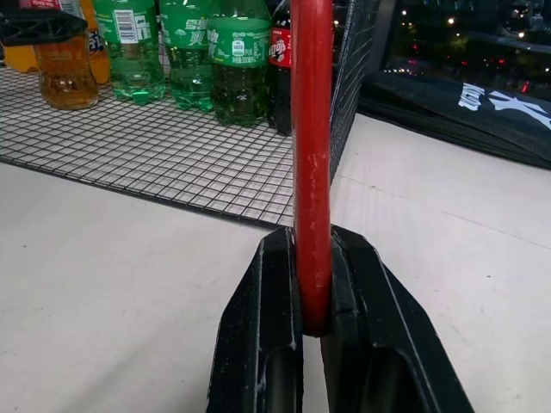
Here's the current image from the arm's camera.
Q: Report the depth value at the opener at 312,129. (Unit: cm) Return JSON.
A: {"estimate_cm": 6.6}
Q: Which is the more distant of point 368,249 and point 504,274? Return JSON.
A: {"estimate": "point 504,274"}
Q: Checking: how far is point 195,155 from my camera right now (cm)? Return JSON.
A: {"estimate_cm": 29.9}
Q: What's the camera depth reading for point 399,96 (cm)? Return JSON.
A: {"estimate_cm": 41.1}
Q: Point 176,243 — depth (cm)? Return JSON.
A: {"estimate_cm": 20.1}
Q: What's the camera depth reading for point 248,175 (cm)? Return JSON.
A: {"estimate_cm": 27.8}
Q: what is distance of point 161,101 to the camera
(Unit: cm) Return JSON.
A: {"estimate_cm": 41.0}
